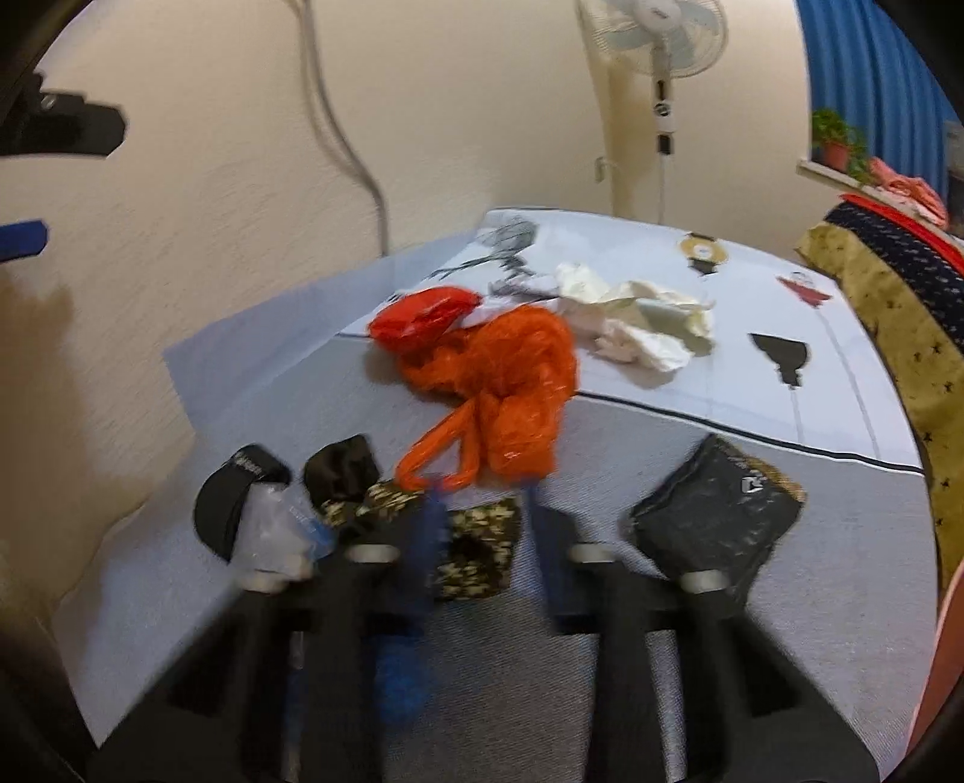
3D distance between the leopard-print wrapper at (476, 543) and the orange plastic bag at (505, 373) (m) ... 0.093
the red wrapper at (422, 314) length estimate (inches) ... 2.5
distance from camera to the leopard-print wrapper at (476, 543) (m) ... 0.106
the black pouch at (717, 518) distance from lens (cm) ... 13.5
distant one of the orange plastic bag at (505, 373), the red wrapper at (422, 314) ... red wrapper
